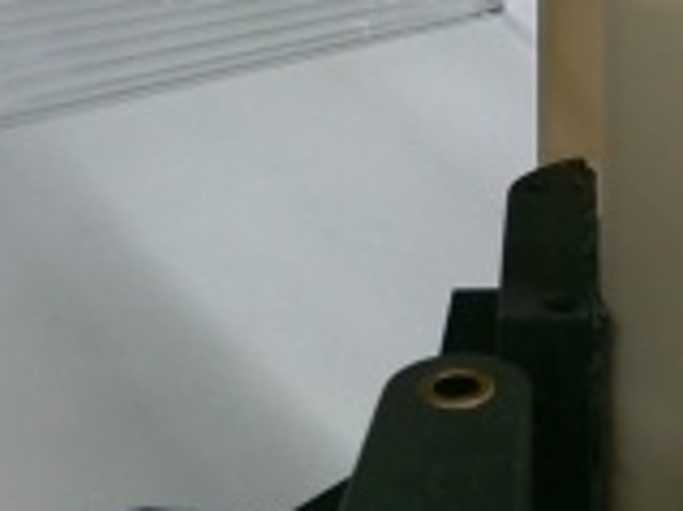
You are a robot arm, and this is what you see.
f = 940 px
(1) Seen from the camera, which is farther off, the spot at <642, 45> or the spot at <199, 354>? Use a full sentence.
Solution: In terms of distance to the camera, between the spot at <642, 45> and the spot at <199, 354> the larger belongs to the spot at <199, 354>.
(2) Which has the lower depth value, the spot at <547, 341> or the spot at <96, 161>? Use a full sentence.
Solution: Of the spot at <547, 341> and the spot at <96, 161>, nearest the camera position is the spot at <547, 341>.
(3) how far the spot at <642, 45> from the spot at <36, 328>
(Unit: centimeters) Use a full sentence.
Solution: The segment joining the spot at <642, 45> and the spot at <36, 328> has a length of 20 centimetres.
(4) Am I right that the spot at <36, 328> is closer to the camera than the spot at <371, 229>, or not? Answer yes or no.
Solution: yes
